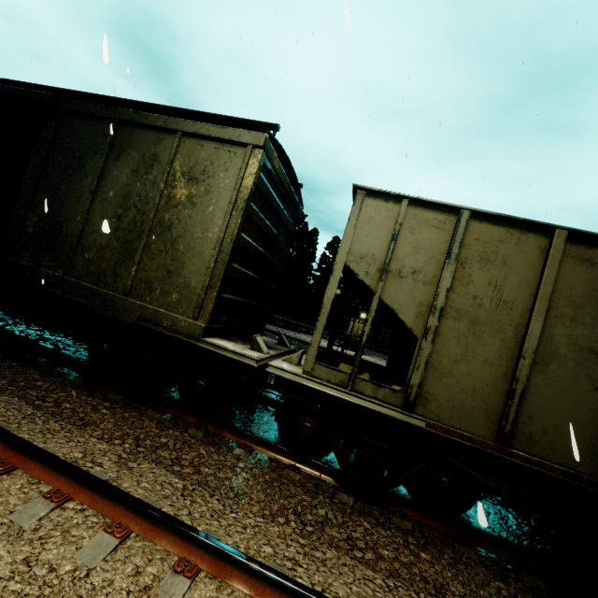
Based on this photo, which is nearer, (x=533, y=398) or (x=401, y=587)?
(x=401, y=587)

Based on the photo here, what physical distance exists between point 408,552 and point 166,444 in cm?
338

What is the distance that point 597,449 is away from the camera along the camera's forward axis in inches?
140

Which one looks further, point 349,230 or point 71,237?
point 71,237

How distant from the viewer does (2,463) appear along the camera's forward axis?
2869mm

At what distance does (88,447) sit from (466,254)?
17.9 feet

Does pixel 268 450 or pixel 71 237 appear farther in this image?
pixel 71 237

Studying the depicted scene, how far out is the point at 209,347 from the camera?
466cm

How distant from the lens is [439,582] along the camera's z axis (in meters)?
3.27

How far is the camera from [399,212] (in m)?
4.25

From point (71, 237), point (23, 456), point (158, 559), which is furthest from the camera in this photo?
point (71, 237)

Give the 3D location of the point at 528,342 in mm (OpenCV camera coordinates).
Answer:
(2863, 542, 3732)

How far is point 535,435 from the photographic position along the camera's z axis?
12.1 feet

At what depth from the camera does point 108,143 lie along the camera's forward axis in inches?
210

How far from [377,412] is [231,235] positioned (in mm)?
3377

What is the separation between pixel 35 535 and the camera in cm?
237

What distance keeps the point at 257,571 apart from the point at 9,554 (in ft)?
5.97

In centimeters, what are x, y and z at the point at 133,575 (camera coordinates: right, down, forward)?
(-127, 212, 229)

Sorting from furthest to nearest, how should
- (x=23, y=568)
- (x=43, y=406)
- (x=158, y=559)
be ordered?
1. (x=43, y=406)
2. (x=158, y=559)
3. (x=23, y=568)

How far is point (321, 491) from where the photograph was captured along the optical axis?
4.18 meters

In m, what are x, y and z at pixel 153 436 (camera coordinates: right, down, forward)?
(-2.09, 1.99, 4.31)

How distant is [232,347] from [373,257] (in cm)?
256

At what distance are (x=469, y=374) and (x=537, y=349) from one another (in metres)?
0.87
